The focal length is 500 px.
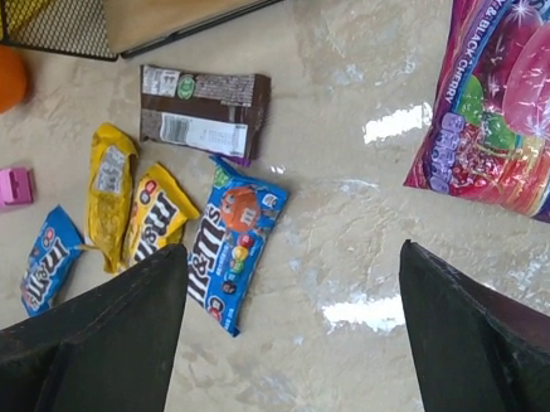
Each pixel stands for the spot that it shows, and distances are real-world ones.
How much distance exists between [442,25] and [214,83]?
16.0 centimetres

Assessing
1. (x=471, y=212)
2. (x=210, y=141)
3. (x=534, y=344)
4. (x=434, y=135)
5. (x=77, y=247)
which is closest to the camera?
(x=534, y=344)

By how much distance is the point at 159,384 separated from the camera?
0.121m

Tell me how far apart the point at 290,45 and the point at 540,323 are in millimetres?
265

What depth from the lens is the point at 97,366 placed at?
0.085m

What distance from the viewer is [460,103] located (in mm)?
225

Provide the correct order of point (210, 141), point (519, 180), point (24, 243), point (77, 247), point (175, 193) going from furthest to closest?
point (24, 243) → point (77, 247) → point (175, 193) → point (210, 141) → point (519, 180)

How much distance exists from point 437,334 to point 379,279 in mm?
194

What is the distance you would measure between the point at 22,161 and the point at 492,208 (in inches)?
19.87

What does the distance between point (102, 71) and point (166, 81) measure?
0.338 ft

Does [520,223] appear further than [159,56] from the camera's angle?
No

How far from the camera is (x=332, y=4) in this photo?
0.964ft

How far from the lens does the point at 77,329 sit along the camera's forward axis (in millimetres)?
84

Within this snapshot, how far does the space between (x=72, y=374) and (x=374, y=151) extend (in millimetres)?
239

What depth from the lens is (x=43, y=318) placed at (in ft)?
0.301

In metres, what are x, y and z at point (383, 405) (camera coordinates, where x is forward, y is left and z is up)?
(0.310, -0.068, -0.125)

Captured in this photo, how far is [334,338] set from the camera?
326 millimetres

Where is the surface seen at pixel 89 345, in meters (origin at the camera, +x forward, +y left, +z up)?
(0.082, 0.030, -0.023)

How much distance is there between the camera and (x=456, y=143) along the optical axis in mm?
227

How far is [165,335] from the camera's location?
126 mm

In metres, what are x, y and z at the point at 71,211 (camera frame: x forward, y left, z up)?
(0.510, 0.207, -0.005)

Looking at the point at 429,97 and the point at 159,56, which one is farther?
the point at 159,56

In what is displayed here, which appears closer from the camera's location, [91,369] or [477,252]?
[91,369]
